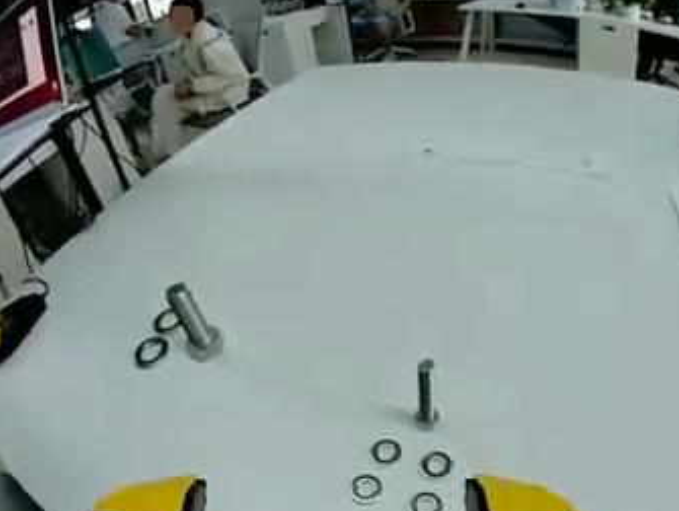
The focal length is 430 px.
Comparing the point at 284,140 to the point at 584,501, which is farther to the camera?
the point at 284,140

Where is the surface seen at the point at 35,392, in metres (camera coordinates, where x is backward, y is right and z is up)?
(-0.335, -0.306, -0.132)

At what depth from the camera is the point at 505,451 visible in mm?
234

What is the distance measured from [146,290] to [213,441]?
225 mm

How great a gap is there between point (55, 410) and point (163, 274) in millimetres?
196

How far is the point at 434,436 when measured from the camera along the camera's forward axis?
9.91 inches

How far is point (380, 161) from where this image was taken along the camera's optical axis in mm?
586

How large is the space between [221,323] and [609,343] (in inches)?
12.94

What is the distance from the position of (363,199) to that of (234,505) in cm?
36.6

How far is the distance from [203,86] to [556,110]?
6.786 feet

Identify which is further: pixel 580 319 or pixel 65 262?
pixel 65 262

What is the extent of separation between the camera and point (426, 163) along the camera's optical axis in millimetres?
558

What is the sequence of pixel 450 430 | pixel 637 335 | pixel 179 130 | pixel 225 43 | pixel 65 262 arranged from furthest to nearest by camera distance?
pixel 179 130 > pixel 225 43 > pixel 65 262 > pixel 637 335 > pixel 450 430

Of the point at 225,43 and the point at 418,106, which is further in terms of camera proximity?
the point at 225,43

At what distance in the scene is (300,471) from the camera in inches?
9.70

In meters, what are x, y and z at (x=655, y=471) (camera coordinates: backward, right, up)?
(-0.191, 0.205, -0.130)

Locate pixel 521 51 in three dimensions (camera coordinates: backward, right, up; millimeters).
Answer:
(-4211, 2097, 2371)

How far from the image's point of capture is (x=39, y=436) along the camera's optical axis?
0.29 metres

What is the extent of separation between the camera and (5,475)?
25.9cm

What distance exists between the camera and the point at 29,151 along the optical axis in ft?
1.73

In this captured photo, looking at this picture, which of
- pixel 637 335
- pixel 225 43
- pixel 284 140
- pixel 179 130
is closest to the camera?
pixel 637 335

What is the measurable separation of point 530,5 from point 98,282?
3118mm

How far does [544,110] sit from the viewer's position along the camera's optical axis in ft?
2.23
